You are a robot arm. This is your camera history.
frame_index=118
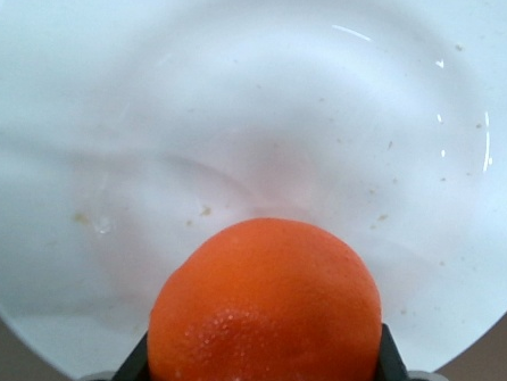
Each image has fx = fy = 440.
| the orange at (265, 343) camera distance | 121 millimeters. |
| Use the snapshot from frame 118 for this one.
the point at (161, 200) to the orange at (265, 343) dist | 74 millimeters. |
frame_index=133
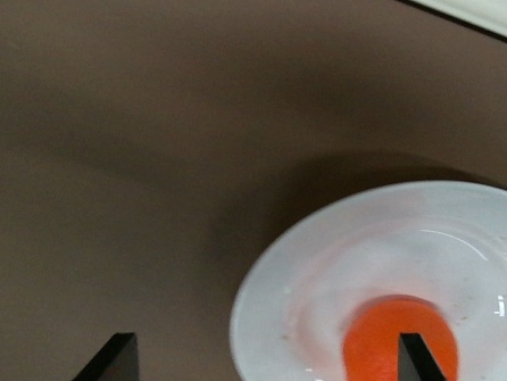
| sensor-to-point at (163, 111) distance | 244 millimeters. |
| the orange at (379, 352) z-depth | 268 millimeters. |
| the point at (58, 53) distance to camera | 232 millimeters. |
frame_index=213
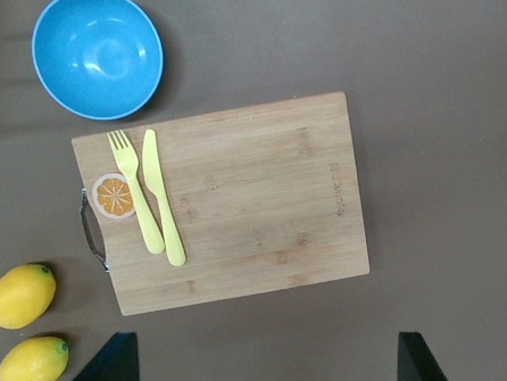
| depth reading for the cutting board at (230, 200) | 550 millimeters. |
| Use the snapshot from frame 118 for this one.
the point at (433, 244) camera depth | 178 millimeters. |
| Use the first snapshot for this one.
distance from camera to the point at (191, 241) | 179 millimeters. |
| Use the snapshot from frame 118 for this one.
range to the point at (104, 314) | 180 millimeters. |
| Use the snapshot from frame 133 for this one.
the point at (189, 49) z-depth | 226 millimeters. |
